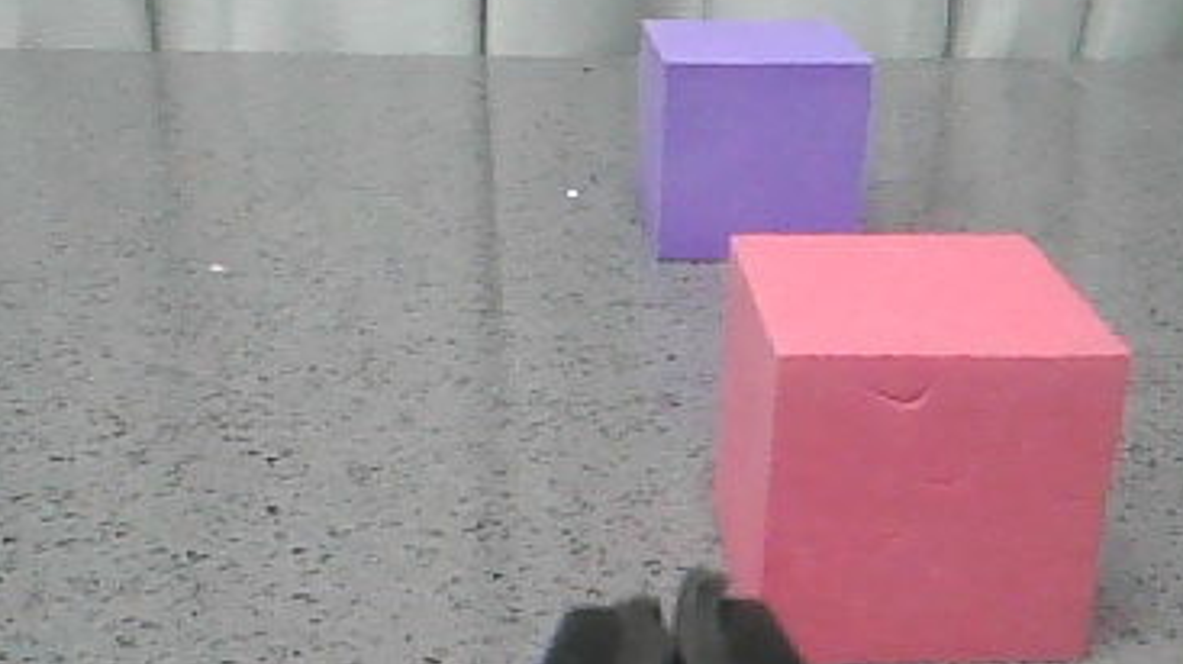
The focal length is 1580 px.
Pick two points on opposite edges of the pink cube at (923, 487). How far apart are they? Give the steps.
True span ~ 7.9 cm
Opposite edges: (923, 236), (923, 659)
Apparent span = 659 - 236 = 423 px
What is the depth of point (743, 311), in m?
0.290
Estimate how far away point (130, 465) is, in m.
0.340
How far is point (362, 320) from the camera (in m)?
0.418
